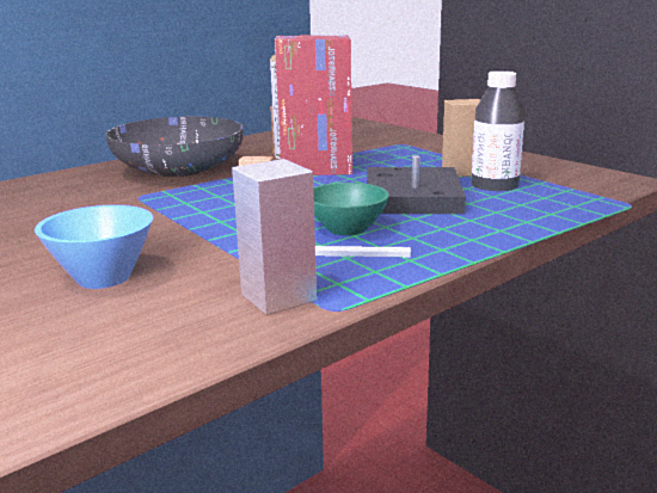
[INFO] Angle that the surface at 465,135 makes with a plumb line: 0 degrees
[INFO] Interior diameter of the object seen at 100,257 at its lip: 8.1 cm
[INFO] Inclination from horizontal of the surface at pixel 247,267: 90 degrees
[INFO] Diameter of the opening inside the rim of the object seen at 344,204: 7.4 cm
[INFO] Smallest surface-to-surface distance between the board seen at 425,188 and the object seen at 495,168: 2.0 cm
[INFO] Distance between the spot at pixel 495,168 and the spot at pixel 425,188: 9.6 cm
